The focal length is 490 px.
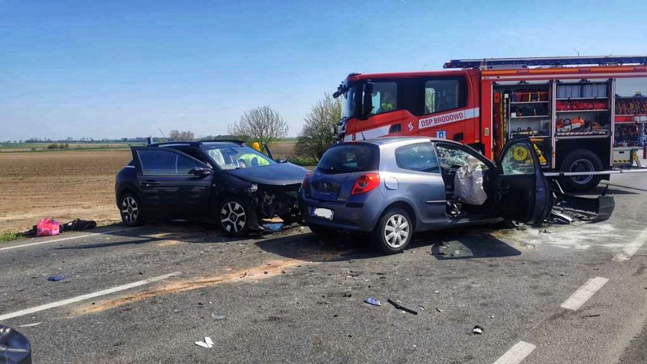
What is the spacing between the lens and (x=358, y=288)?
523 cm

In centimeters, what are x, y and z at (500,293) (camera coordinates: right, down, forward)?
(181, 114, 498)

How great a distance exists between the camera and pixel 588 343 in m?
3.78

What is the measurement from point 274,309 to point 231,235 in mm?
3560

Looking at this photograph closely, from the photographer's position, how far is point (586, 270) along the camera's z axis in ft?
18.9

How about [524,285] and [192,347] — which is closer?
[192,347]

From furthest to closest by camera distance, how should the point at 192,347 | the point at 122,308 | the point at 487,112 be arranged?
the point at 487,112, the point at 122,308, the point at 192,347

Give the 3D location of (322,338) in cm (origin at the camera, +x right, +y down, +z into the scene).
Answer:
(-1, 127, 395)

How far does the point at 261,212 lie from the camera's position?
7.87m

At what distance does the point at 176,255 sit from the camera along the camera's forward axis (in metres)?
7.00

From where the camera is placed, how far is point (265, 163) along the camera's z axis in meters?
9.41

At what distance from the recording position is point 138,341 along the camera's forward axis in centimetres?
399

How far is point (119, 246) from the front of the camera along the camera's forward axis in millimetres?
7762

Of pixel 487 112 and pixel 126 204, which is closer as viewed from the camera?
pixel 126 204

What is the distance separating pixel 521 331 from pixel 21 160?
59.3m

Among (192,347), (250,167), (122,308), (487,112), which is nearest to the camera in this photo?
(192,347)

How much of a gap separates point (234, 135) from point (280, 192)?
90.7 ft

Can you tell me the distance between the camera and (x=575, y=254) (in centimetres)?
649

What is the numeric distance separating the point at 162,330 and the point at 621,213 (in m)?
9.00

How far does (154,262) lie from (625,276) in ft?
19.1

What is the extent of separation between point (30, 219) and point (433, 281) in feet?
36.9

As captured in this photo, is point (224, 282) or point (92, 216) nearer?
point (224, 282)

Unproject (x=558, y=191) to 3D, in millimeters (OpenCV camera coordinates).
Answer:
(4196, 173, 8711)
